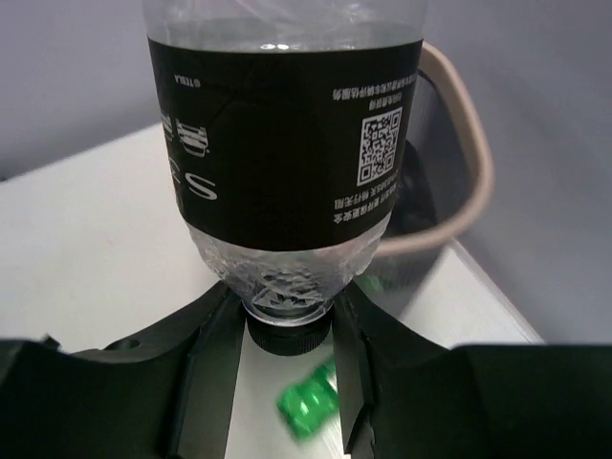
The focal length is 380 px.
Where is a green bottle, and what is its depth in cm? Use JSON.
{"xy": [309, 402], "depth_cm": 43.5}
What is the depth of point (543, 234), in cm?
44.0
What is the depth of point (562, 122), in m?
0.362
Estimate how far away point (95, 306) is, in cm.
57.4
